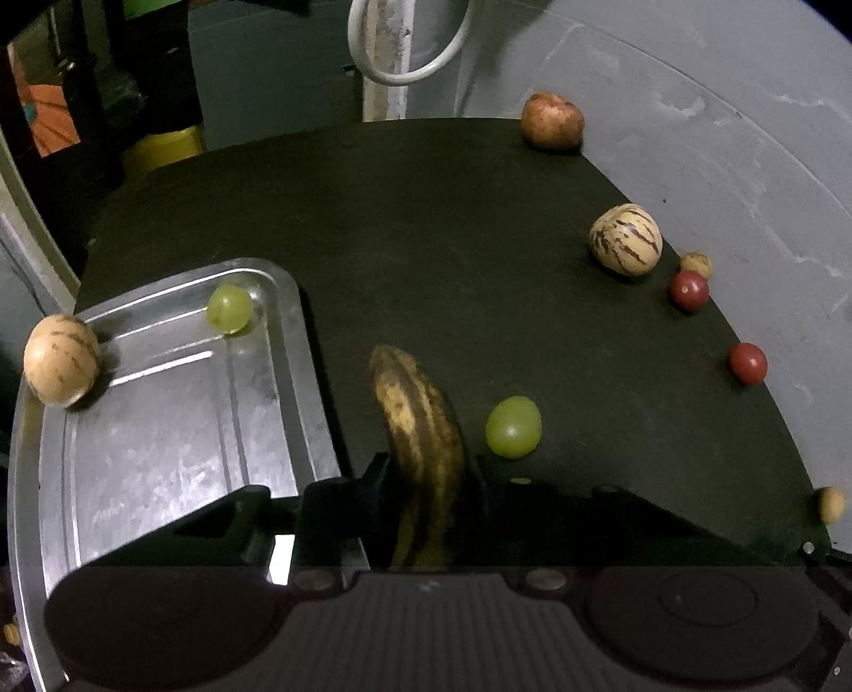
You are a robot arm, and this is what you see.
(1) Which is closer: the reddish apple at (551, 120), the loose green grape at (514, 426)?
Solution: The loose green grape is nearer.
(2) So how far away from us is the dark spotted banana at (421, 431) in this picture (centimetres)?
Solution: 14.9 cm, roughly.
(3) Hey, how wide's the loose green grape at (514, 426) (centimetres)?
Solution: Around 2.6 cm across.
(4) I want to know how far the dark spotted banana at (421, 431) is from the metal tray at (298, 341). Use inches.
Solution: Looks like 3.2 in.
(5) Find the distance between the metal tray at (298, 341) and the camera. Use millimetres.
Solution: About 185 mm from the camera.
